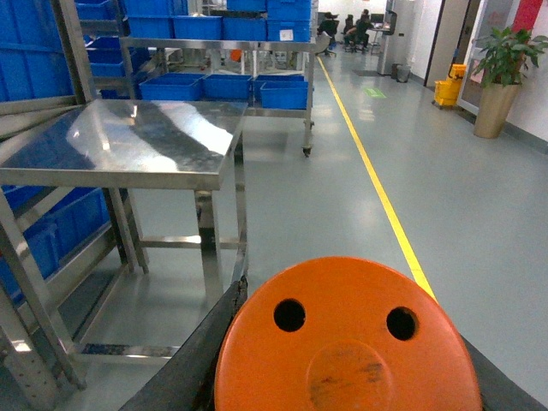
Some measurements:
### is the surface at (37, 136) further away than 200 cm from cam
No.

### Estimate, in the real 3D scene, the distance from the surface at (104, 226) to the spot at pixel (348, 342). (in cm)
162.4 cm.

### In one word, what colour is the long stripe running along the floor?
Yellow

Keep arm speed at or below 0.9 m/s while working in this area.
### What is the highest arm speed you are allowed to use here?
0.9 m/s

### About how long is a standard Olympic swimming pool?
50 metres

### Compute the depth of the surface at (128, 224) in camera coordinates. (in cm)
145.8 cm.

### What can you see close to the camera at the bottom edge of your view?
A rounded orange part with two dark round holes is at the bottom edge.

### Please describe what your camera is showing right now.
It shows an indoor work area with a shiny metal table, shelves of bins, a potted plant and a long grey floor leading to people in the background.

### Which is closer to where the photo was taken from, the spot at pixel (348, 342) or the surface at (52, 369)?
The spot at pixel (348, 342).

